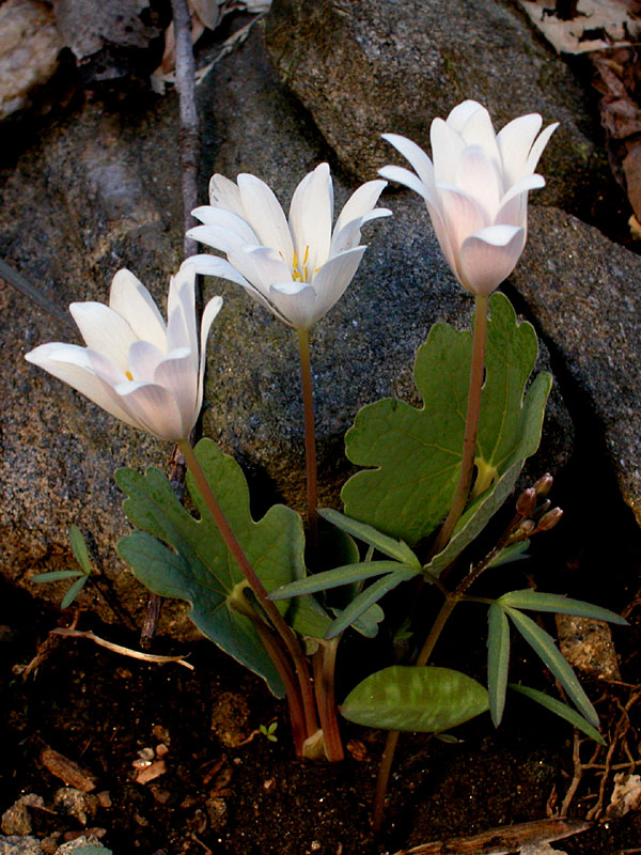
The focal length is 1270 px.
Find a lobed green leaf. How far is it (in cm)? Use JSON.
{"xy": [440, 428], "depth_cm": 34.9}
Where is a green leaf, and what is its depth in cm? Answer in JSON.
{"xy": [209, 553], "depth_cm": 34.9}
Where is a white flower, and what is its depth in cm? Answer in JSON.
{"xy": [285, 247], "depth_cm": 33.8}
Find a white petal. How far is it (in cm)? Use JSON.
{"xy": [203, 344], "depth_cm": 30.9}
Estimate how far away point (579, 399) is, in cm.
42.2
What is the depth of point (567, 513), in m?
0.432
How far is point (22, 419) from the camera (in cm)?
43.5
